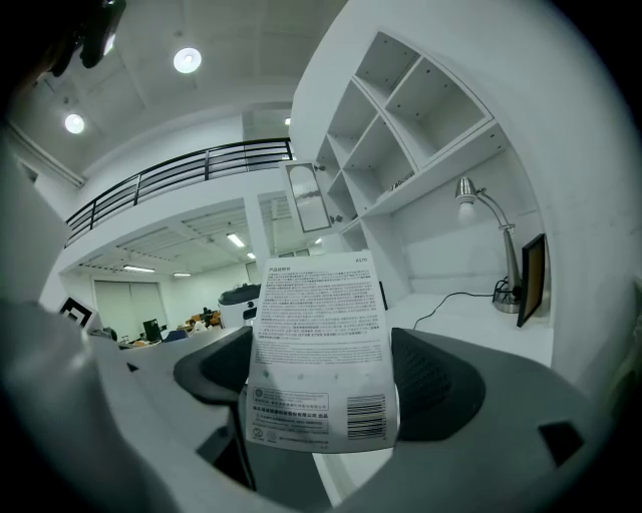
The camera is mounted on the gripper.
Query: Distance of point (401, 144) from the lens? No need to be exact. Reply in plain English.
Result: Around 43 cm.
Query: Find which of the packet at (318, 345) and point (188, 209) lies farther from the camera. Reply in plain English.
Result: Point (188, 209) is more distant.
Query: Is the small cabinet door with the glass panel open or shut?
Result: Open
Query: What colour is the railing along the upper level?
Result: The railing is black.
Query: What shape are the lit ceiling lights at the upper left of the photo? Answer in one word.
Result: Round
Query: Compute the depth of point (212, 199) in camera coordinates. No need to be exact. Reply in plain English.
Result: Estimated at 191 cm.
